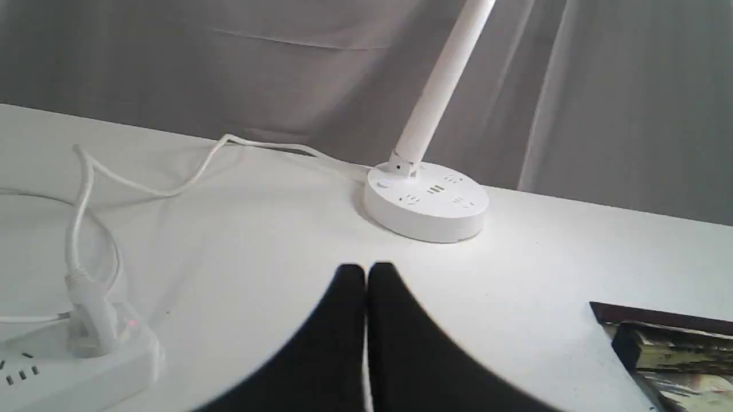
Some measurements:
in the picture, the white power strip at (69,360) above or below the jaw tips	below
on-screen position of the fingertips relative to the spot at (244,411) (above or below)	above
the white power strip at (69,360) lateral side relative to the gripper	left
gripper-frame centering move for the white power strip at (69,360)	17.2 centimeters left, then 13.8 centimeters down
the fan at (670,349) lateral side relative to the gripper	right
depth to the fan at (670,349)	42.5 centimeters
